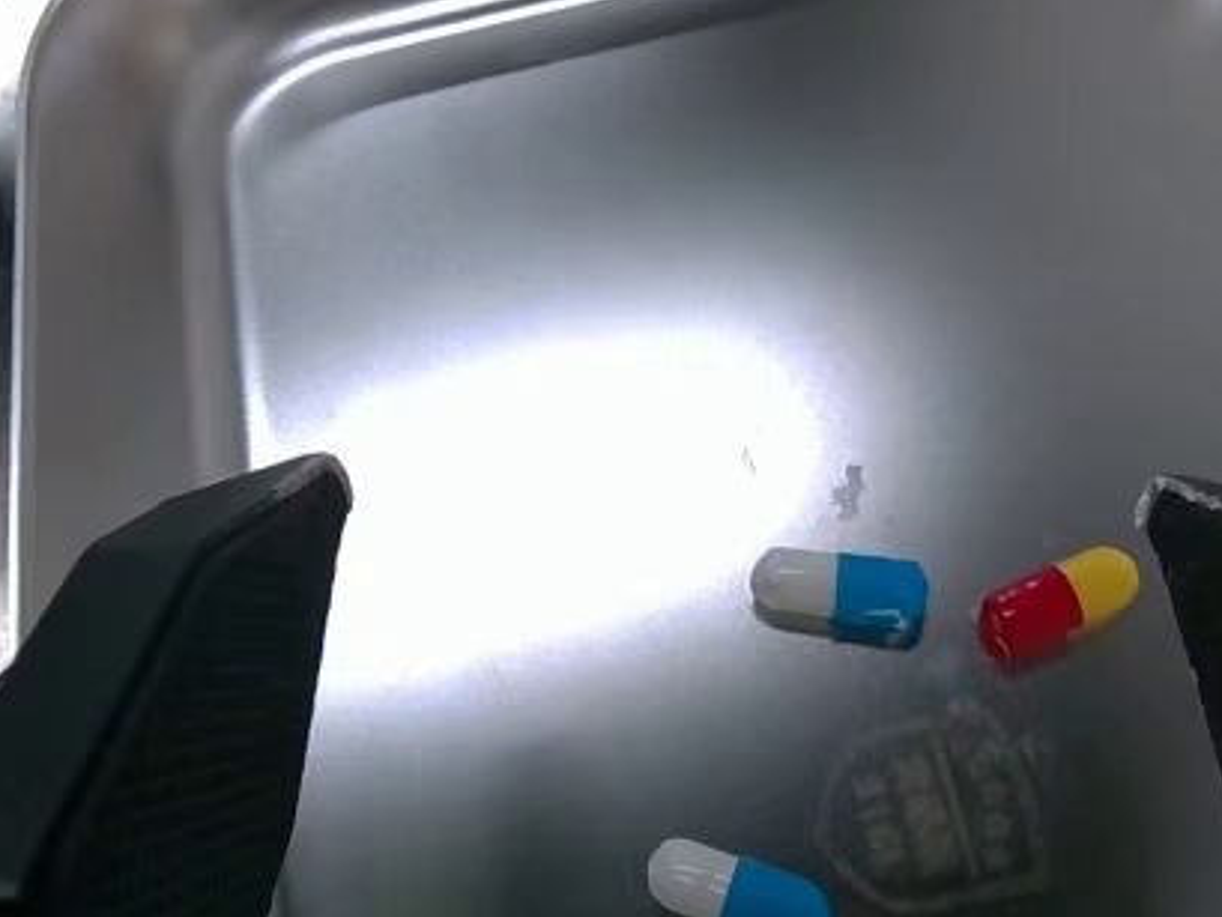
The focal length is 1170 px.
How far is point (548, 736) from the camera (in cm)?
13.6
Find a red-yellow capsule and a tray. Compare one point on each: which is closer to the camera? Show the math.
Red-yellow capsule: pixel (1068, 598), depth ≈ 13.3 cm
Tray: pixel (631, 135), depth ≈ 17.7 cm
Compare the depths: 13.3 < 17.7
Answer: red-yellow capsule
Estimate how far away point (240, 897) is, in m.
0.07
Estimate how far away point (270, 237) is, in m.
0.17
